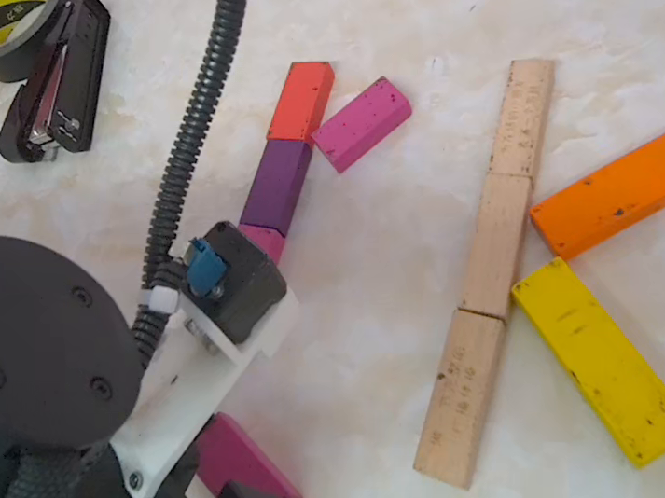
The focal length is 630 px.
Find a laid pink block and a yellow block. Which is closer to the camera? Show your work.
Laid pink block: pixel (380, 108), depth ≈ 39.8 cm
Yellow block: pixel (647, 422), depth ≈ 26.9 cm
Comparison: 26.9 < 39.8
Closer: yellow block
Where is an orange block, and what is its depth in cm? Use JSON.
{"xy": [629, 189], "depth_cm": 31.9}
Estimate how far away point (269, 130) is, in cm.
44.4
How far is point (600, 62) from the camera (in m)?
0.38
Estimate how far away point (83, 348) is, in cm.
15.8
